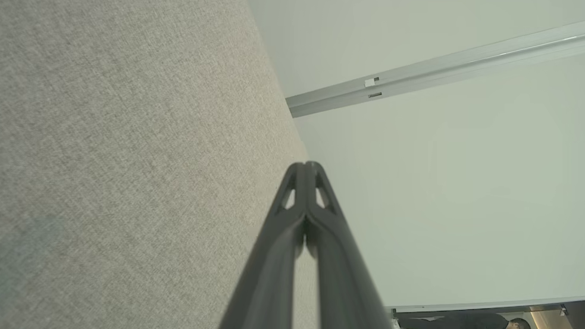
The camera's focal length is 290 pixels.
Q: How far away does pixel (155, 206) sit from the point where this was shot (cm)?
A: 17.7 centimetres
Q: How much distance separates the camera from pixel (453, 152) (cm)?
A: 73.6 centimetres
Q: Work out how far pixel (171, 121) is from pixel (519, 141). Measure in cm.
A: 79.2 centimetres
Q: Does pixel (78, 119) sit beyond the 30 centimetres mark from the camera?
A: no
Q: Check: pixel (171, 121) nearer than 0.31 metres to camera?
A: yes
